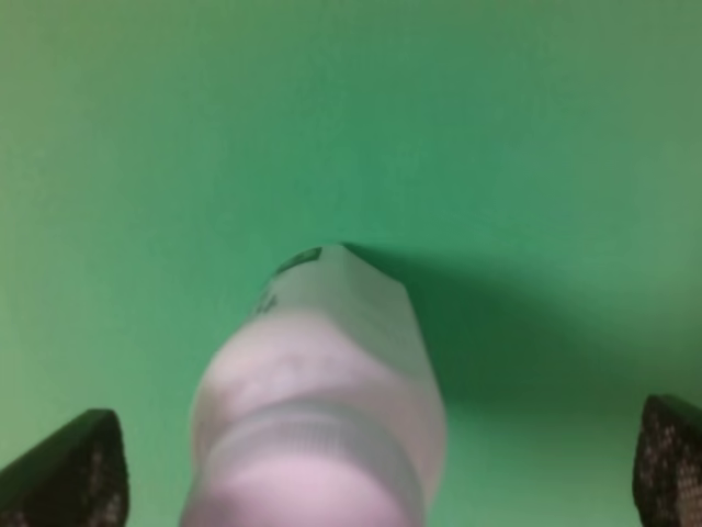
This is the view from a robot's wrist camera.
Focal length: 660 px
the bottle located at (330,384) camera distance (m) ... 0.122
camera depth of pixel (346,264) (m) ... 0.210
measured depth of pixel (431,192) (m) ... 0.234
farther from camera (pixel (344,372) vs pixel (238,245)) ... pixel (238,245)
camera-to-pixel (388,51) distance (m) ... 0.226
